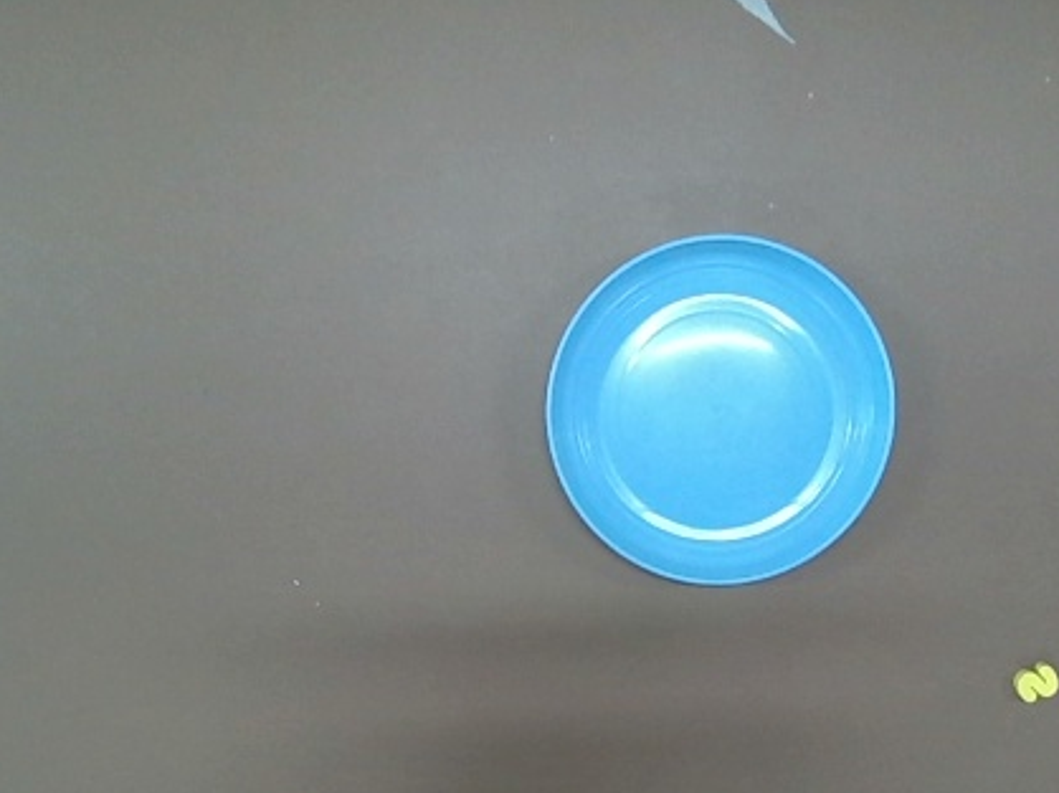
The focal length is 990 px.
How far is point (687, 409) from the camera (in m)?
0.57
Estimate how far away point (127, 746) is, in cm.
60.5
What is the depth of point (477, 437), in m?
0.58
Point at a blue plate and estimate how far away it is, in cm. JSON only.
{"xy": [720, 376], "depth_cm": 57.0}
